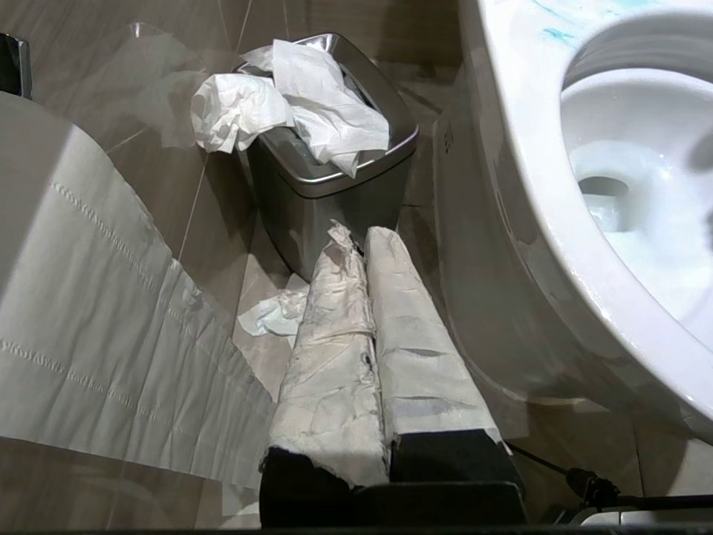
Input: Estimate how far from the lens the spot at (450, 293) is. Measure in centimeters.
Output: 78 centimeters from the camera.
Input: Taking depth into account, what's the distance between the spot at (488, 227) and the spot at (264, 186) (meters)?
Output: Approximately 0.30 meters.
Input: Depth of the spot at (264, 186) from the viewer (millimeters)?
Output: 657 millimeters, roughly.
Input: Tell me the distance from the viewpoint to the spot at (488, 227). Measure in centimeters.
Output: Its depth is about 63 centimeters.
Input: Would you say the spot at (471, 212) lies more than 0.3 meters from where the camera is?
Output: yes
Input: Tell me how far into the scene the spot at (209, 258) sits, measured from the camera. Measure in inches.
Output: Roughly 24 inches from the viewpoint.
